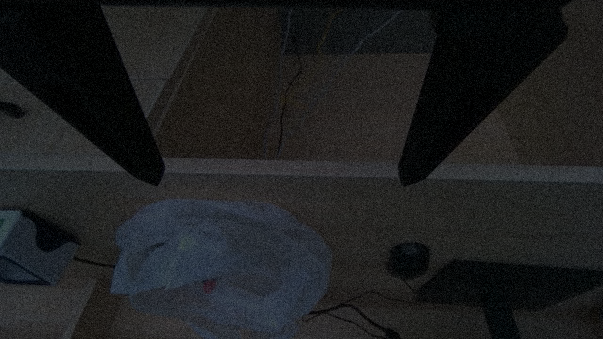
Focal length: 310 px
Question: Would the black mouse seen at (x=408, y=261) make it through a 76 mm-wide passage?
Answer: Yes.

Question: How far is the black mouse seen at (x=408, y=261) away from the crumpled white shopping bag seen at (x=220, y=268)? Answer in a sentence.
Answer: The 3D distance between the black mouse seen at (x=408, y=261) and the crumpled white shopping bag seen at (x=220, y=268) comes to 243 mm.

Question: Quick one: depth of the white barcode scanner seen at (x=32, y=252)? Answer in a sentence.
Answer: Judging by eye, the white barcode scanner seen at (x=32, y=252) is 412 mm from the camera.

